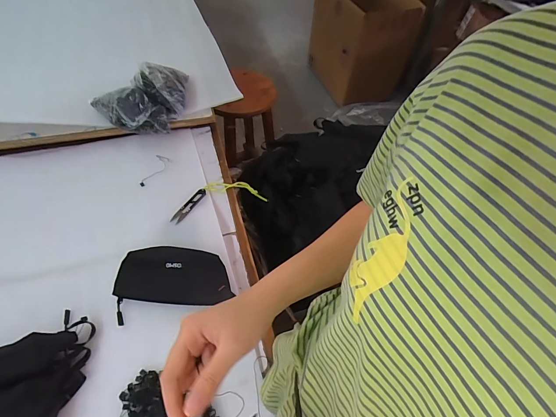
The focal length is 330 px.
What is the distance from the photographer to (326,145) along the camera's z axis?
0.914 m

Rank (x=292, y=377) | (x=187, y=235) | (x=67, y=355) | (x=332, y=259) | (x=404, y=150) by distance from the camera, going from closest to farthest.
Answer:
(x=404, y=150)
(x=332, y=259)
(x=292, y=377)
(x=67, y=355)
(x=187, y=235)

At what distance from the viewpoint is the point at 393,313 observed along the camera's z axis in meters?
0.210

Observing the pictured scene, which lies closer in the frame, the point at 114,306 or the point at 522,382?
the point at 522,382

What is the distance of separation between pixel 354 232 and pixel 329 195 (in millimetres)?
468

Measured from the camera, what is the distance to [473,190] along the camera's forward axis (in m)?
0.191

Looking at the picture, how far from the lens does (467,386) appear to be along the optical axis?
0.577 ft

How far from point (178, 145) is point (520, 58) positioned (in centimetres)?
70.2

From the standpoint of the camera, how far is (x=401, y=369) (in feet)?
0.677

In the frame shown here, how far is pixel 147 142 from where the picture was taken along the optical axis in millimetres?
750

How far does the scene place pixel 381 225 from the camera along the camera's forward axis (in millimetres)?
238

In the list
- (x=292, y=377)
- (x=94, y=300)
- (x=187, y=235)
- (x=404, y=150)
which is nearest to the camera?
(x=404, y=150)

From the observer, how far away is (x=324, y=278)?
0.351 meters

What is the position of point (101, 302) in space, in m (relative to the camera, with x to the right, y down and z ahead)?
(-0.291, 0.154, 0.536)

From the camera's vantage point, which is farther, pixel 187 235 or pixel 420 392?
pixel 187 235

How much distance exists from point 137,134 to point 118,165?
97 millimetres

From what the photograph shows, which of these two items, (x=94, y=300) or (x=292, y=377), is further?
(x=94, y=300)

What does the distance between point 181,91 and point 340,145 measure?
43.8 cm

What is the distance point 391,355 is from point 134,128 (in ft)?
2.305

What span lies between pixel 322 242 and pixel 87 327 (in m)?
0.407

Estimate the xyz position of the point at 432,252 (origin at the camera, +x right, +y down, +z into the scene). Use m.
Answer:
(0.094, 0.027, 0.198)

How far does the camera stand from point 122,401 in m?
0.466

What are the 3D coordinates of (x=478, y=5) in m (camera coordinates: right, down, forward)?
(1.134, -1.151, 1.842)
